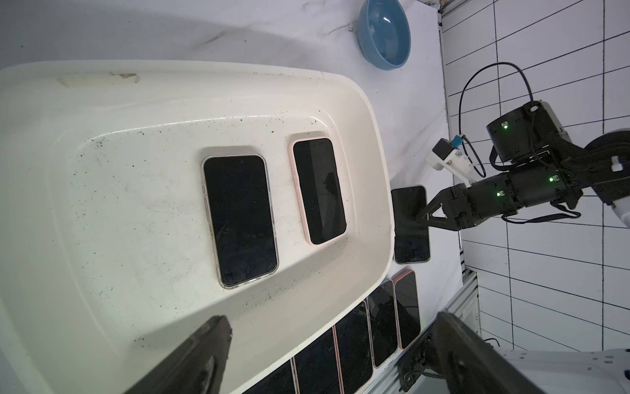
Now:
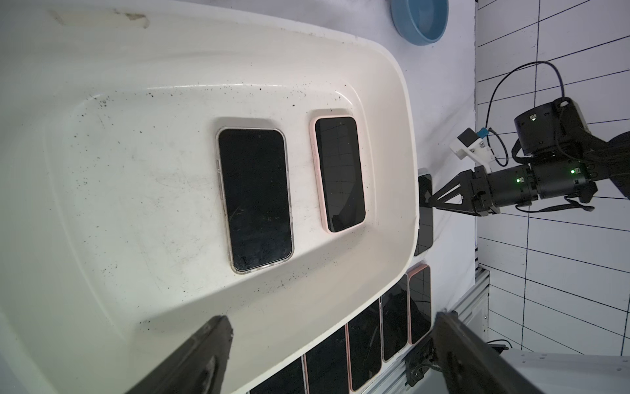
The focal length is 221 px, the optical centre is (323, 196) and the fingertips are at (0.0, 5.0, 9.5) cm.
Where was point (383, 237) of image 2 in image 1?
[364, 246]
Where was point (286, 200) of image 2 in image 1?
[269, 218]
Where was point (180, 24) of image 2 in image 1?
[166, 77]
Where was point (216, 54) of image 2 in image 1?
[199, 96]
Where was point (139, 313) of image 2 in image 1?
[134, 331]
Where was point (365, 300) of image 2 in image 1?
[347, 306]
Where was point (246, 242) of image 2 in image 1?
[233, 258]
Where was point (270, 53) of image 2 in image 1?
[246, 91]
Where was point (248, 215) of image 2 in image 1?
[233, 233]
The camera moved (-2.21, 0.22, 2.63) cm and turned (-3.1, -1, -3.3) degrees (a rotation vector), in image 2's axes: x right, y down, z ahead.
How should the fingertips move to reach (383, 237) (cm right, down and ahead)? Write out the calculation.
Same point in image 1: (364, 246)
Lens distortion: small
With the camera's turn undone = (364, 246) rotated by (3.1, 1, 3.3) degrees = (365, 236)
Disparity in x = 365 − 383 = -18 px
Pixels from centre = 365 − 323 = 42 px
Depth = (focal length × move right − pixels from centre × move ahead) / disparity = (221 × (-2.21) − 42 × 2.63) / (-18) = (-488.41 − 110.46) / (-18) = -598.87 / (-18) = 33.3 cm
Right of the camera ≈ 9.0 cm
Down from the camera ≈ 5.8 cm
Offset = (right, down, depth) − fingertips = (9.0, 5.8, 33.3) − (0.0, 5.0, 9.5) = (9.0, 0.8, 23.8) cm
If I closed now, would that point be between the fingertips? no
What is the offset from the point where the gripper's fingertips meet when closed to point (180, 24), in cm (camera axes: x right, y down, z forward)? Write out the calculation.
Same point in image 1: (166, 77)
Lens distortion: small
With the camera's turn undone = (166, 77) rotated by (3.1, 1, 3.3) degrees = (174, 54)
Disparity in y = 54 − 24 = 30 px
Pixels from centre = 54 − 196 = -142 px
Depth = (focal length × move down − pixels from centre × move ahead) / disparity = (221 × 0.22 − (-142) × 2.63) / 30 = (48.62 − (-373.46)) / 30 = 422.08 / 30 = 14.1 cm
Right of the camera ≈ -9.2 cm
Down from the camera ≈ -10.3 cm
Offset = (right, down, depth) − fingertips = (-9.2, -10.3, 14.1) − (0.0, 5.0, 9.5) = (-9.2, -15.3, 4.6) cm
If I closed now, would that point be between the fingertips? no
